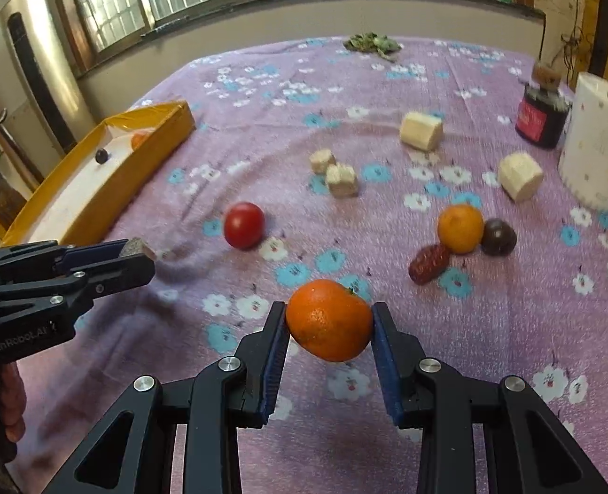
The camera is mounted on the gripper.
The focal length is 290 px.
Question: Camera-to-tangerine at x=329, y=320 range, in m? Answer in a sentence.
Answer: The range from the camera to the tangerine at x=329, y=320 is 0.097m.

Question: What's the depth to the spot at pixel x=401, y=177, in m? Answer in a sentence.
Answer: Seen from the camera, the spot at pixel x=401, y=177 lies at a depth of 0.224m.

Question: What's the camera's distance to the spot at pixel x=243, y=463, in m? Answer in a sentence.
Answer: The spot at pixel x=243, y=463 lies at roughly 0.118m from the camera.

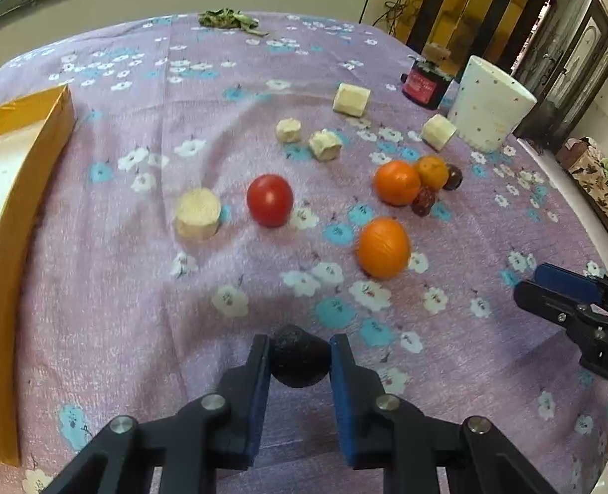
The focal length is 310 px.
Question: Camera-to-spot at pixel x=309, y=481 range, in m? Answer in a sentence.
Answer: The range from the camera to the spot at pixel x=309, y=481 is 0.113m.

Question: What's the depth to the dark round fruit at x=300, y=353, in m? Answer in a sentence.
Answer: Seen from the camera, the dark round fruit at x=300, y=353 lies at a depth of 0.110m.

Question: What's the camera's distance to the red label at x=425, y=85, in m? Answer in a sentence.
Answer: The red label at x=425, y=85 lies at roughly 0.346m from the camera.

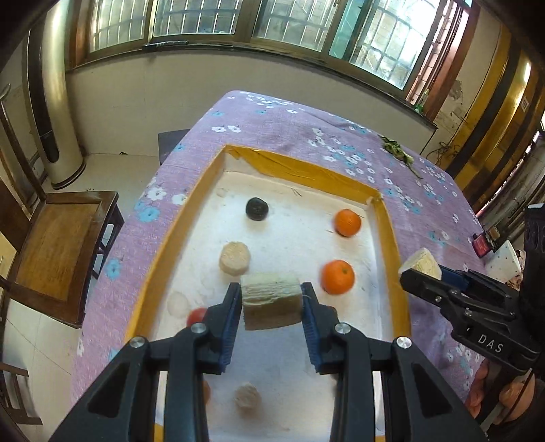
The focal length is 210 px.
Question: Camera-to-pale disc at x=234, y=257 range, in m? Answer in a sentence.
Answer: The range from the camera to the pale disc at x=234, y=257 is 0.188m.

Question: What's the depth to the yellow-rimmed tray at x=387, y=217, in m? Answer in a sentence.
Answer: Seen from the camera, the yellow-rimmed tray at x=387, y=217 lies at a depth of 0.242m.

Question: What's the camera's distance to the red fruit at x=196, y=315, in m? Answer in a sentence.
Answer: The red fruit at x=196, y=315 lies at roughly 0.141m from the camera.

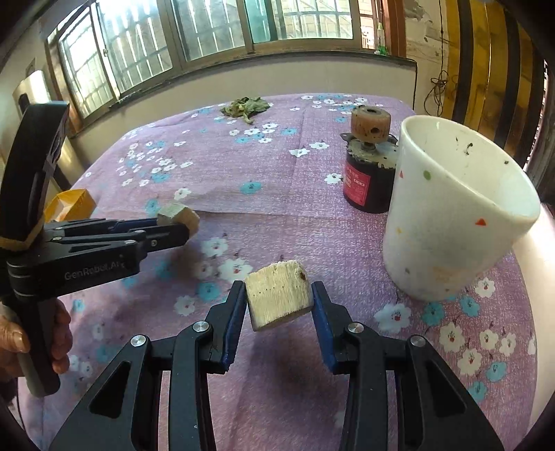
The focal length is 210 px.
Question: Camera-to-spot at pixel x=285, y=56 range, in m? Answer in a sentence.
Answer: The range from the camera to the spot at pixel x=285, y=56 is 0.831m.

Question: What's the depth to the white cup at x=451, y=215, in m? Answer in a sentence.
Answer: Seen from the camera, the white cup at x=451, y=215 lies at a depth of 0.069m.

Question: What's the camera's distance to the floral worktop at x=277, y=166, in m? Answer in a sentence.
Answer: The floral worktop at x=277, y=166 lies at roughly 0.258m from the camera.

